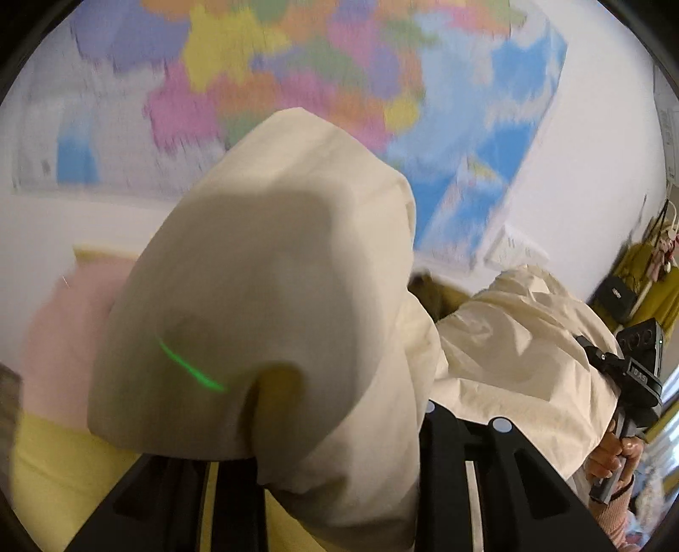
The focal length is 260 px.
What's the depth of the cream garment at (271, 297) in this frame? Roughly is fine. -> 0.05 metres
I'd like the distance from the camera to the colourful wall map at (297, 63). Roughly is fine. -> 0.24 metres
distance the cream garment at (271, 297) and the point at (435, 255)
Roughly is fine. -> 0.46 metres
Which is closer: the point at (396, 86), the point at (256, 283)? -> the point at (256, 283)
